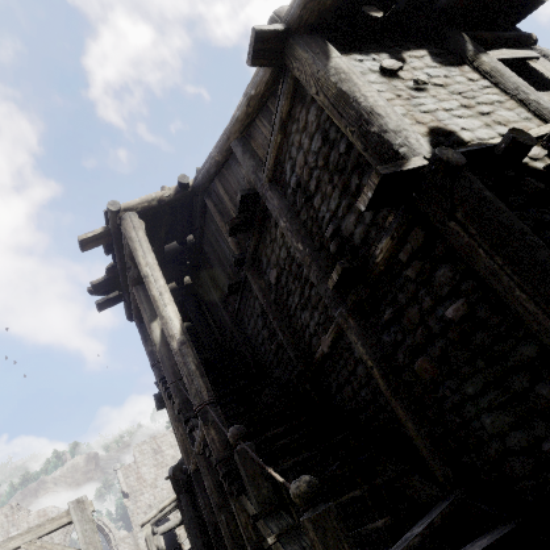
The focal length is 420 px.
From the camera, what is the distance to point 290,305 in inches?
325

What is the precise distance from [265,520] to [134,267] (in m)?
7.33

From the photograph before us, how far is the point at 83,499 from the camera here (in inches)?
259

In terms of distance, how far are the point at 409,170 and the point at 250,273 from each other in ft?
18.5

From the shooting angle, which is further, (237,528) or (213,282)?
(213,282)

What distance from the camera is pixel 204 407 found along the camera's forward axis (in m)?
7.47

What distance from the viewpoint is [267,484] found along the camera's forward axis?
220 inches

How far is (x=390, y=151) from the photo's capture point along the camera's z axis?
4.52m

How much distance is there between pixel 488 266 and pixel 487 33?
18.5 ft

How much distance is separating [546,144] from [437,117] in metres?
1.33

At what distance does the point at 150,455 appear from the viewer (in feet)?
114

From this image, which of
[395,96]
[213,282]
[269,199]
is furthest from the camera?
[213,282]

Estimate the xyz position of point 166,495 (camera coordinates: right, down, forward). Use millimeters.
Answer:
(-8930, 18159, 33287)

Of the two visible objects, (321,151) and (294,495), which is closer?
(294,495)

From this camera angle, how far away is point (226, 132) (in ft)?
27.6

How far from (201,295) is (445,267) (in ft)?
34.6

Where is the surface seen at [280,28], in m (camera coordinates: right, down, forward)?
(0.08, -3.14, 5.68)

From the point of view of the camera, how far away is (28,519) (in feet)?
100.0

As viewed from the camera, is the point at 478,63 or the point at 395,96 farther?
the point at 478,63

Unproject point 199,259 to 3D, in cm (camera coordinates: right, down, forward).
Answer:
(-226, -41, 1263)

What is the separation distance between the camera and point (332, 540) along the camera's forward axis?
12.1ft

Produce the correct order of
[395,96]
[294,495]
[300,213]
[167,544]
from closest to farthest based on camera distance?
[294,495] < [395,96] < [300,213] < [167,544]

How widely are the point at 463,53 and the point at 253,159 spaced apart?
3684 mm
